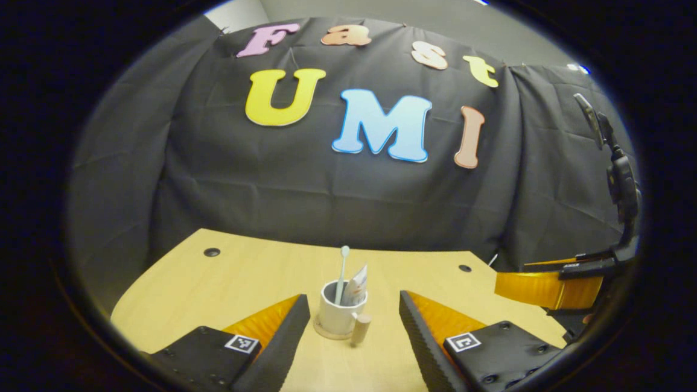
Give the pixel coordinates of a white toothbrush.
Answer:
(342, 271)

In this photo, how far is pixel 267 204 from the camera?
0.796 metres

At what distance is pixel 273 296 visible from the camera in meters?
0.392

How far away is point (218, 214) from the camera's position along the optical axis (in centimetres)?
77.2

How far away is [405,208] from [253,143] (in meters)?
0.752

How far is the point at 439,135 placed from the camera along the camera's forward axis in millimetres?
760

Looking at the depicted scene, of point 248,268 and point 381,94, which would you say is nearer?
point 248,268

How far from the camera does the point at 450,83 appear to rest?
0.700m

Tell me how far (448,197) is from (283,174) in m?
0.756

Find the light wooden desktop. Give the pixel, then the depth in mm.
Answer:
[240, 283], 406 mm

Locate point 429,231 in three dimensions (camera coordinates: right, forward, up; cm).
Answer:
(39.6, 87.1, -19.6)

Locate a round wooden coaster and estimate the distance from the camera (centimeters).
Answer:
[329, 335], 29.4 centimeters

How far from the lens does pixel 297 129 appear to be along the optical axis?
75.4 cm

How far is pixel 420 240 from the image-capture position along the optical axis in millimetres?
880

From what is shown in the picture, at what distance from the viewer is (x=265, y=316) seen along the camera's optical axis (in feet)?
0.305

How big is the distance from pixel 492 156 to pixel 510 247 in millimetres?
590

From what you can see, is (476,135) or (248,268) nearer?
(248,268)

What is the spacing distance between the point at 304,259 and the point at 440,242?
2.249 feet

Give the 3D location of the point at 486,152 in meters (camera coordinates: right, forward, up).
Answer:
(0.711, 0.793, 0.270)
